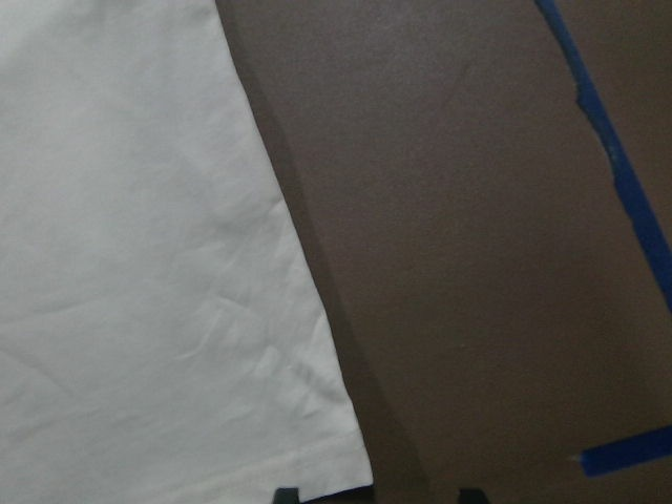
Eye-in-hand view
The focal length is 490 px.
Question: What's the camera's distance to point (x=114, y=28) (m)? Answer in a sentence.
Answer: Point (x=114, y=28) has a depth from the camera of 0.252 m.

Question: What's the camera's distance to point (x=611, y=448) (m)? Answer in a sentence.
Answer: Point (x=611, y=448) has a depth from the camera of 0.188 m.

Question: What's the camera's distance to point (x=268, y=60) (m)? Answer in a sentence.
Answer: Point (x=268, y=60) has a depth from the camera of 0.240 m.

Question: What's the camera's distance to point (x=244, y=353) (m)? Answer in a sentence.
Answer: Point (x=244, y=353) has a depth from the camera of 0.212 m.

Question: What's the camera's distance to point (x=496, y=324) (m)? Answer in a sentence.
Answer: Point (x=496, y=324) has a depth from the camera of 0.202 m.

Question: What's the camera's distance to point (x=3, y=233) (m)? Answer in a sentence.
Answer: Point (x=3, y=233) has a depth from the camera of 0.239 m.

